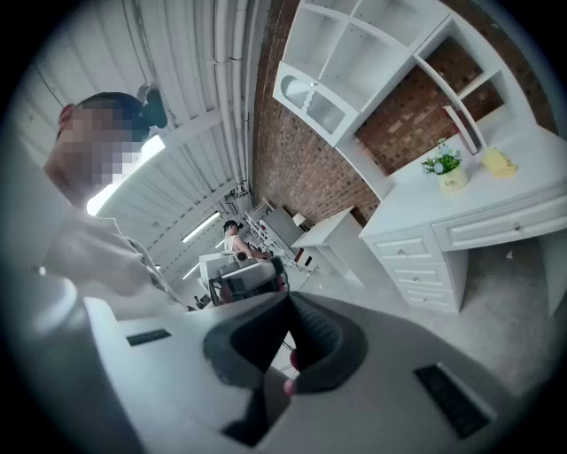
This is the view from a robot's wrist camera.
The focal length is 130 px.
Input: Is point (199, 172) in front of point (190, 259), as seen from the camera?
Output: yes
Input: Is point (257, 211) in front of point (277, 169), as seen from the camera?
Output: no
Input: Is point (267, 179) in front of point (215, 113), as seen from the camera?
Output: no
Input: Checking: how far is point (185, 249) from my camera right now?
Output: ~3.66 metres
Input: How far apart, point to point, are point (190, 259) and point (199, 172)?
Output: ~3.48 metres
